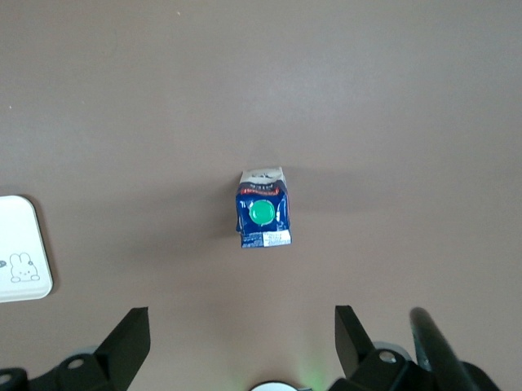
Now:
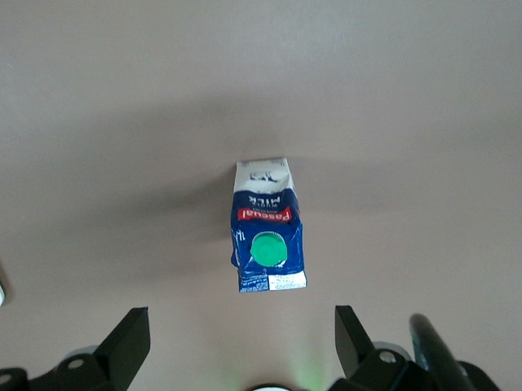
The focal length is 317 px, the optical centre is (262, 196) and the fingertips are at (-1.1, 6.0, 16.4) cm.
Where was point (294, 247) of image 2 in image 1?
[281, 211]
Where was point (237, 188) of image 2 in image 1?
[242, 181]
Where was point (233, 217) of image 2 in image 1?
[237, 194]
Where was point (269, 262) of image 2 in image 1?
[263, 220]
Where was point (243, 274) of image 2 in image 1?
[244, 232]
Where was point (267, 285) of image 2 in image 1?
[261, 242]
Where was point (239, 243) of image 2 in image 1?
[241, 211]
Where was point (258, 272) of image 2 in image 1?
[255, 230]
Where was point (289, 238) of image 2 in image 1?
[277, 203]
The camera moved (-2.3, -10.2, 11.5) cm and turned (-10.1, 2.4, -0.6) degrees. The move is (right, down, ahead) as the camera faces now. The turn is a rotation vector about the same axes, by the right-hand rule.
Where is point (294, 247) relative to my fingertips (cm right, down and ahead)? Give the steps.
Same point in image 1: (281, 211)
Lens distortion: small
With the camera's turn undone = (281, 211) rotated by (10.1, -2.4, 0.6) degrees = (268, 155)
Shift in y = 155 - 247 = -92 px
Pixels from centre = 155 - 196 = -41 px
Depth = (focal length * move down - pixels from centre * move ahead) / shift = (317 * (-10.2) - (-41) * 11.5) / (-92) = (-3233.4 - (-471.5)) / (-92) = -2761.9 / (-92) = 30.0 cm
Right of the camera = (x - centre x) * depth / focal length = (294 - 262) * 30.0 / 317 = 3.0 cm
Down from the camera = (y - centre y) * depth / focal length = (247 - 196) * 30.0 / 317 = 4.8 cm
From the fingertips = (right, down, depth) - fingertips = (3.0, 4.8, 30.0) - (-1.1, 6.0, 16.4) = (4.1, -1.2, 13.6) cm
Between the fingers? no
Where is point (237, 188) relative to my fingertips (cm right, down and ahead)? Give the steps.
Same point in image 1: (242, 181)
Lens distortion: small
With the camera's turn undone = (242, 181) rotated by (10.1, -2.4, 0.6) degrees = (228, 123)
Shift in y = 123 - 188 = -65 px
Pixels from centre = 123 - 196 = -73 px
Depth = (focal length * move down - pixels from centre * move ahead) / shift = (317 * (-10.2) - (-73) * 11.5) / (-65) = (-3233.4 - (-839.5)) / (-65) = -2393.9 / (-65) = 36.8 cm
Right of the camera = (x - centre x) * depth / focal length = (237 - 262) * 36.8 / 317 = -2.9 cm
Down from the camera = (y - centre y) * depth / focal length = (188 - 196) * 36.8 / 317 = -0.9 cm
From the fingertips = (right, down, depth) - fingertips = (-2.9, -0.9, 36.8) - (-1.1, 6.0, 16.4) = (-1.8, -6.9, 20.4) cm
Between the fingers? no
